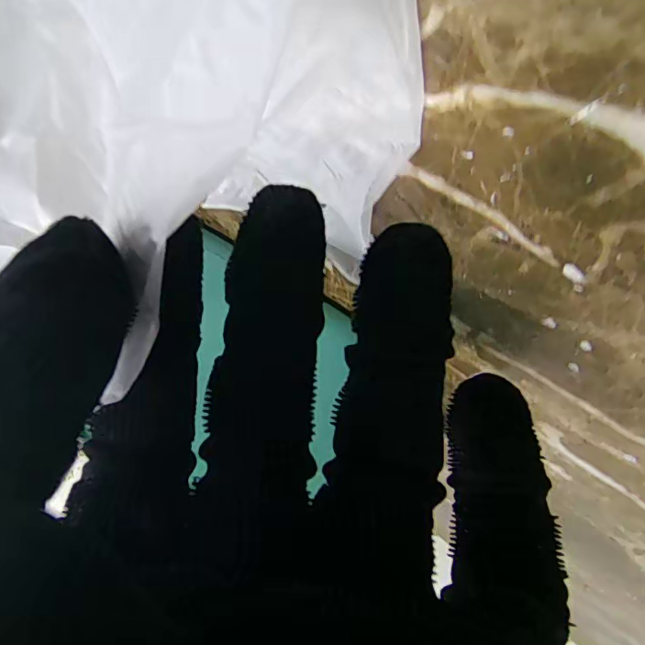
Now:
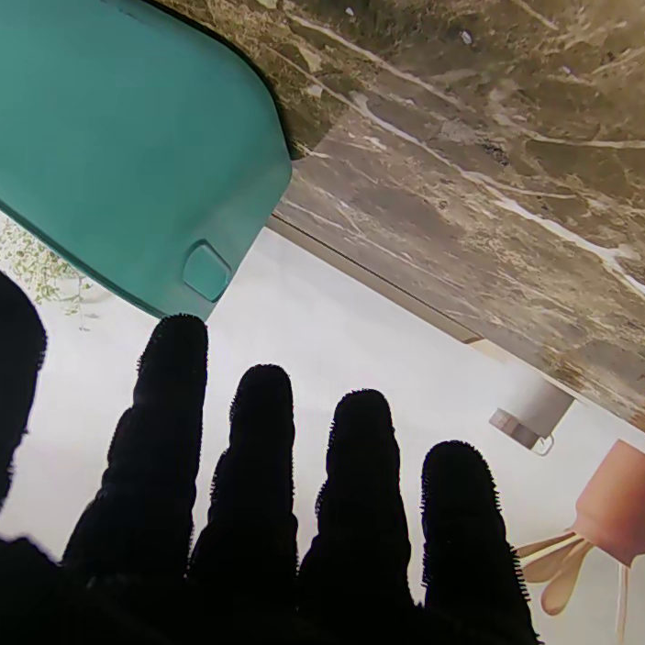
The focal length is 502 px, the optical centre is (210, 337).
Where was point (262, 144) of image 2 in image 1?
hidden
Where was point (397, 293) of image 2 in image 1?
hidden
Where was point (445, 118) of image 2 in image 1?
out of view
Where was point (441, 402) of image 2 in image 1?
out of view
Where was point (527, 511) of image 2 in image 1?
out of view
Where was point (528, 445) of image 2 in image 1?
out of view
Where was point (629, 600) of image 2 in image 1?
out of view
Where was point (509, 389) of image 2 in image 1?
out of view
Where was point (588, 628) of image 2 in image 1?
out of view
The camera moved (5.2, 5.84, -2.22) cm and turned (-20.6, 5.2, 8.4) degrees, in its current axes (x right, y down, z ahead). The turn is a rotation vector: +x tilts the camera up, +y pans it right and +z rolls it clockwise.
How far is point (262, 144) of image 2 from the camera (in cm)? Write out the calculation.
Same point in image 1: hidden, so can't triangulate
Depth by eye ≈ 30.6 cm
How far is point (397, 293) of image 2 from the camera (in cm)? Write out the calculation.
Same point in image 1: hidden, so can't triangulate
Depth by eye ≈ 53.7 cm
